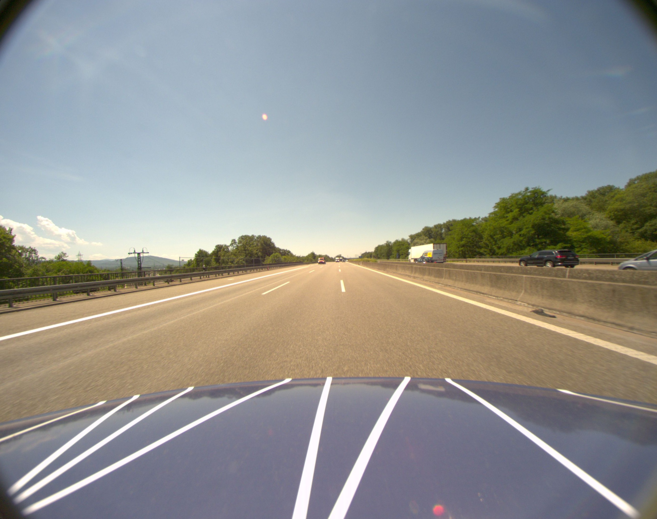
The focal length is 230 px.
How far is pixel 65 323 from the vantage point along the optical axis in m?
6.77

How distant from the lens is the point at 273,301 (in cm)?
943

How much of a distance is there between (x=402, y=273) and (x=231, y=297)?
13583 mm

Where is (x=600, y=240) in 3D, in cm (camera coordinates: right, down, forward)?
(4159, -335, 3551)

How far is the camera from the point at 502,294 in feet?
25.0

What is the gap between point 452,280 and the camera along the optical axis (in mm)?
10988

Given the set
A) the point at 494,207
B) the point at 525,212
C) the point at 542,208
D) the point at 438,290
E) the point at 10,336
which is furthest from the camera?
the point at 494,207

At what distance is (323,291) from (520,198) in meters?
49.7

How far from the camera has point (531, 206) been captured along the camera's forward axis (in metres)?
41.4

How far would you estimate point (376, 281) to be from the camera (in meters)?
16.1

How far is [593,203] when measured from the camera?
217 feet

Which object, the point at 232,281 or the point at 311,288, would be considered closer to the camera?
the point at 311,288

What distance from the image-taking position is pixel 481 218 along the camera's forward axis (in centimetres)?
5586

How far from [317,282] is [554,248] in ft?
133

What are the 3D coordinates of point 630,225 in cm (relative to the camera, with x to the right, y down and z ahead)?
(6775, -832, 5205)

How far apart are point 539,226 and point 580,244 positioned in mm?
5626

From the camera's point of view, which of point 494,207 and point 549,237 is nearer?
point 549,237

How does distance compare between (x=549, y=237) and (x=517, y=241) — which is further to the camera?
(x=517, y=241)

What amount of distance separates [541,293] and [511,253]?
45093mm

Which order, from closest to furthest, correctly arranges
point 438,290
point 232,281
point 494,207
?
point 438,290
point 232,281
point 494,207

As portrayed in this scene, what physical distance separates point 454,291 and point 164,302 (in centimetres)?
1279

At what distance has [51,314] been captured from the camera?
807 centimetres

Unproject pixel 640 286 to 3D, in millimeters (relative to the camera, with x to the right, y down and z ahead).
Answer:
(8992, 698, 6687)
